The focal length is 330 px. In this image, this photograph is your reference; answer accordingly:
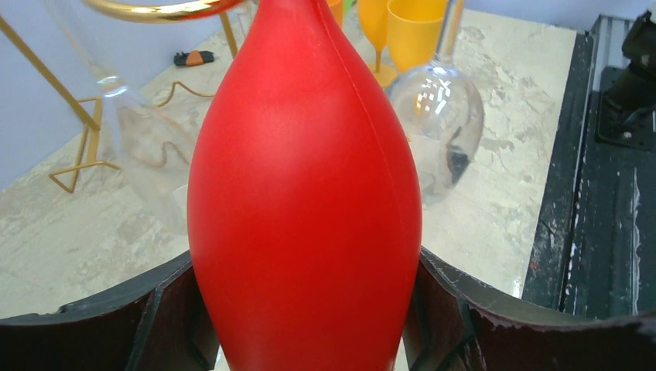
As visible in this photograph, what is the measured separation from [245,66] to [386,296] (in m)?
0.066

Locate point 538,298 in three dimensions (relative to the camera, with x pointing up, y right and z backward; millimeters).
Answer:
(-123, 229, -366)

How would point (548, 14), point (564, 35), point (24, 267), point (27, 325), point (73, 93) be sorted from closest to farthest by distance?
point (27, 325)
point (24, 267)
point (73, 93)
point (564, 35)
point (548, 14)

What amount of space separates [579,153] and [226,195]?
0.566 metres

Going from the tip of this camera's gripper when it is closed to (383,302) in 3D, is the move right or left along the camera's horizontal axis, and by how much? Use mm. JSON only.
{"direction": "right", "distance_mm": 21}

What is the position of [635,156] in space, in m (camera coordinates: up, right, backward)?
(0.046, 0.433, -0.470)

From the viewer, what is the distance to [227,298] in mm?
81

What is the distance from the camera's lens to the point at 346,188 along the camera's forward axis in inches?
2.91

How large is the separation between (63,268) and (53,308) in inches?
1.96

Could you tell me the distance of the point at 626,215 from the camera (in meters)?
0.416

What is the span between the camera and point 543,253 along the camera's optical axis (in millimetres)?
398

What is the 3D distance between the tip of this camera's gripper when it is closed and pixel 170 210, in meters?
0.369

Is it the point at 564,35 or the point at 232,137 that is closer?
the point at 232,137

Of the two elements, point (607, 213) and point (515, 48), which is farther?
point (515, 48)

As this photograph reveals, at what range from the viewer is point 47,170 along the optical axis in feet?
1.669

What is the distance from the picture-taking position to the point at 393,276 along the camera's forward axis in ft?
0.276

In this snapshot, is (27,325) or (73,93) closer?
(27,325)

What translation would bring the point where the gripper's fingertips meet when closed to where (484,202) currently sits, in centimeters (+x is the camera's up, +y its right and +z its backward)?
(0.6, 21.0, -29.4)

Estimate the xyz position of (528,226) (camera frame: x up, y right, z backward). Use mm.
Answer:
(-48, 248, -418)

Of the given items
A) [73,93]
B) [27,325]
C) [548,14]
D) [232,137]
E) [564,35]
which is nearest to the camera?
[27,325]

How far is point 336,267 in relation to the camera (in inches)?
3.02

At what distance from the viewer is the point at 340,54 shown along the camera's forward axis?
0.250 feet

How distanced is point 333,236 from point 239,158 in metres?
0.027

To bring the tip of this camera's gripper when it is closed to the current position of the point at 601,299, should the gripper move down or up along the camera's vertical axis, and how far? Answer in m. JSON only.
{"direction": "down", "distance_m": 0.096}

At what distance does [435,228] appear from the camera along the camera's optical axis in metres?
0.421

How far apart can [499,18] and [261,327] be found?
861 millimetres

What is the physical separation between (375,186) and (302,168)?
0.017 m
